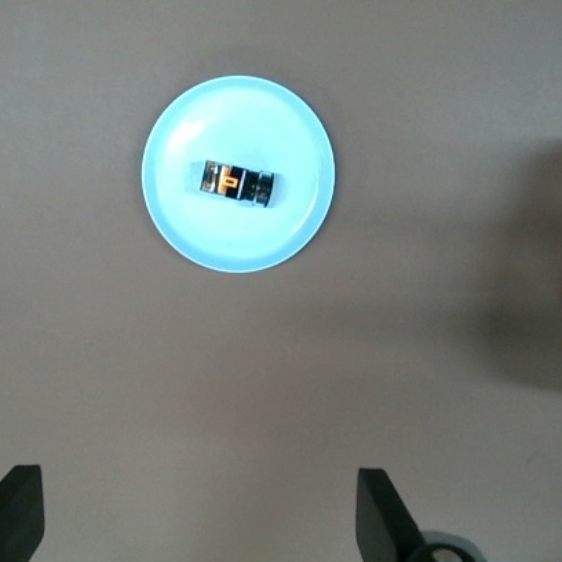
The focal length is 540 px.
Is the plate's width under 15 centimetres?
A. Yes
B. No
B. No
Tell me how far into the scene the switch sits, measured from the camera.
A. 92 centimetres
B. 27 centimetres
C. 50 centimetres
C. 50 centimetres
